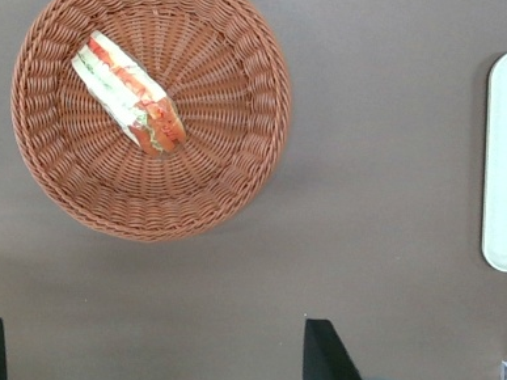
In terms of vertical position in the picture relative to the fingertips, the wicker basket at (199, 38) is further up.
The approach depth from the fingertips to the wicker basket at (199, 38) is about 424 mm.
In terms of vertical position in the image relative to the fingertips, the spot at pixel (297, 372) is further down.
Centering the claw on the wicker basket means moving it 19 mm to the right and 122 mm up.
